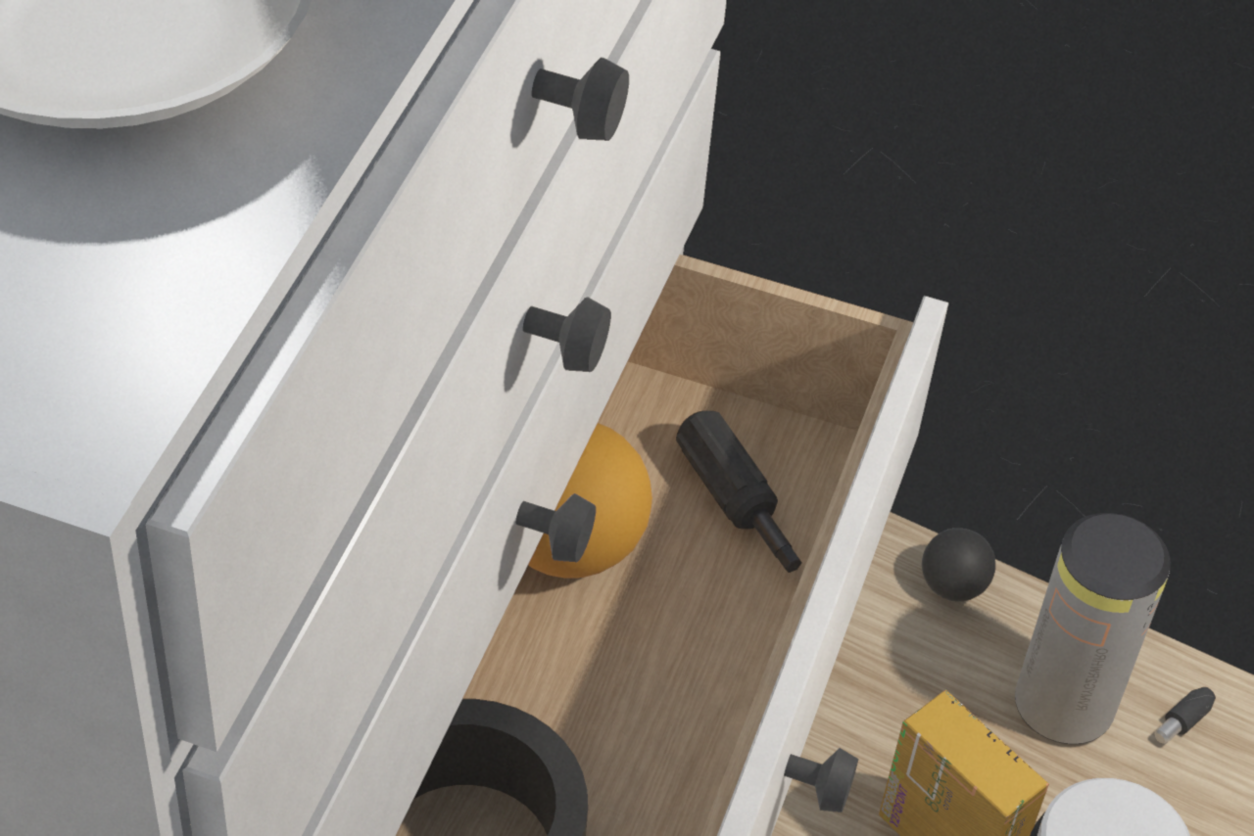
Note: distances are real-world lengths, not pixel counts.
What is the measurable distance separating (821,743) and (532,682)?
0.205 m

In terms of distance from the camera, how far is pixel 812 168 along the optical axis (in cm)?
270.2

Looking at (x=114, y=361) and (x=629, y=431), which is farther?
(x=629, y=431)

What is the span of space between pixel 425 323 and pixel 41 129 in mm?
136

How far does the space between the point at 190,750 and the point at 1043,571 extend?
172.4 cm

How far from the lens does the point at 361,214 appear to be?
0.669 meters

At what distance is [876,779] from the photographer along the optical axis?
1.220m

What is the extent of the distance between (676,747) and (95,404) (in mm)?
523

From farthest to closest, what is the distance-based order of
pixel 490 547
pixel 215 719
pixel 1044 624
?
pixel 1044 624 → pixel 490 547 → pixel 215 719

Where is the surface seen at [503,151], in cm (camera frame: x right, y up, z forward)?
(-4.0, 8.6, 76.8)

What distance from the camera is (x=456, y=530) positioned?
2.816 ft

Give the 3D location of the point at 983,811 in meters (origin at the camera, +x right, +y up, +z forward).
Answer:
(0.168, -0.185, 1.123)

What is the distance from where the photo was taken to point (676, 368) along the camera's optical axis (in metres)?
1.219

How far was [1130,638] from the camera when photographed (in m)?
1.170

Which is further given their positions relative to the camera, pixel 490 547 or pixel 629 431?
pixel 629 431

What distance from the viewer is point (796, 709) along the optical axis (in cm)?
97.8

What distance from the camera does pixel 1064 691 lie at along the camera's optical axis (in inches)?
47.45
